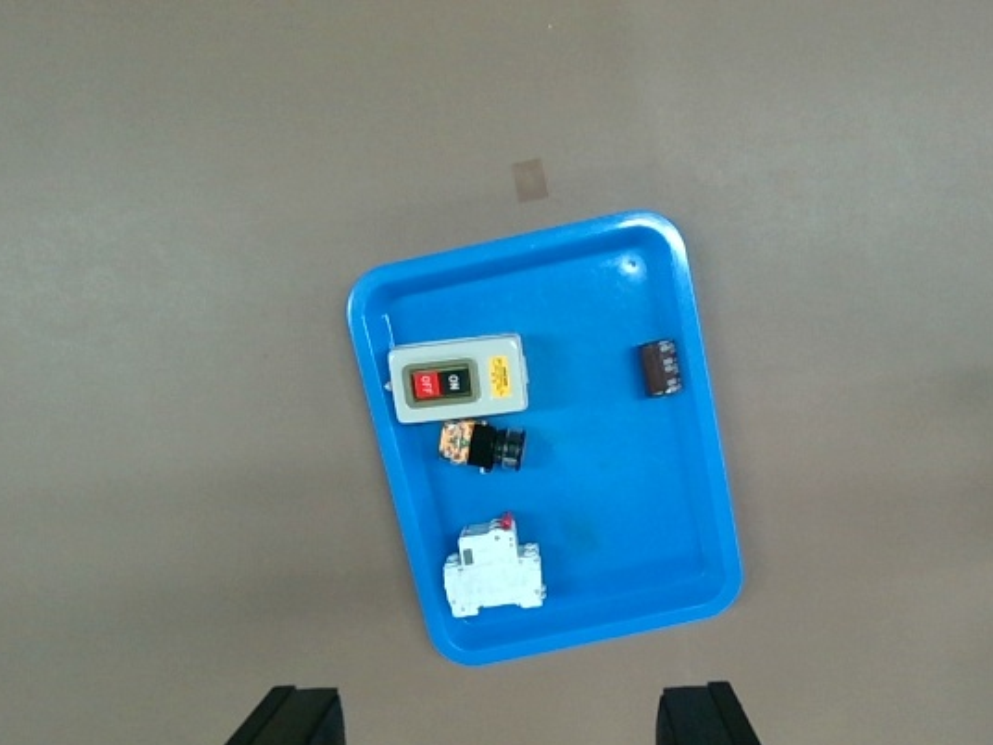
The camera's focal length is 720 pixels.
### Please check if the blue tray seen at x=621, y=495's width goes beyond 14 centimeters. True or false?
True.

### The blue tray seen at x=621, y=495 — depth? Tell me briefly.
Along the camera's viewing axis, the blue tray seen at x=621, y=495 is 60.6 centimeters out.

